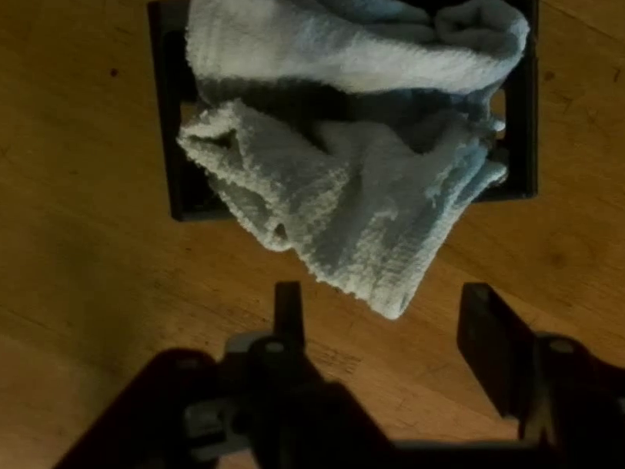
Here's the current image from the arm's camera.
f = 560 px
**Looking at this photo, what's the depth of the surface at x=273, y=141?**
0.184 m

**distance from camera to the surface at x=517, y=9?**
0.184 m

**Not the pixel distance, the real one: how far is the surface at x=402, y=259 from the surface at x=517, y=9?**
0.089 m

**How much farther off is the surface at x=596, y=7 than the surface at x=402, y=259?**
0.154 m

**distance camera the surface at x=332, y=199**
0.182 m

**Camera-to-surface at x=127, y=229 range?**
0.345 m

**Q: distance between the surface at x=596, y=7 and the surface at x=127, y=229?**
0.300 m

